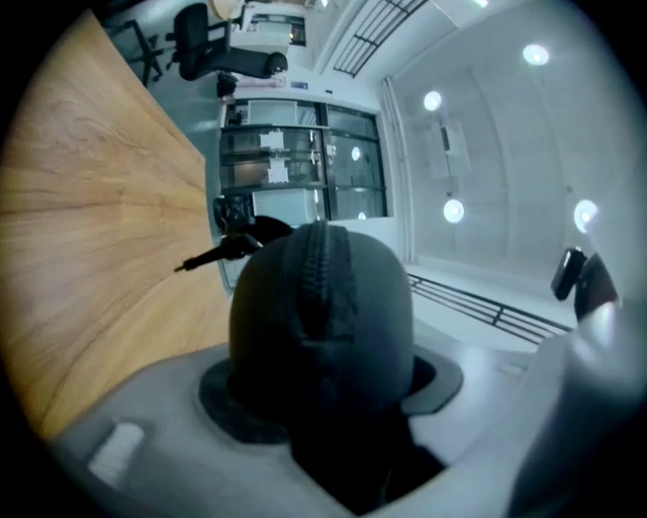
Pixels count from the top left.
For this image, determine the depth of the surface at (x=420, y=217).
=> 373cm
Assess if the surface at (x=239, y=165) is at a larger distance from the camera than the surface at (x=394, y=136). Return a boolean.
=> false
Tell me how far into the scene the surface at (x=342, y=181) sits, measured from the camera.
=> 364cm
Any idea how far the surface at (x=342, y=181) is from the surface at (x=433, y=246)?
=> 289cm
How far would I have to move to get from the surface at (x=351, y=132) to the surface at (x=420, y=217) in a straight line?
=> 295cm
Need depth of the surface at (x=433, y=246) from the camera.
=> 353cm
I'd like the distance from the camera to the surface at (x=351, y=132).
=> 338cm
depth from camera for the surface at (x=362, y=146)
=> 361cm
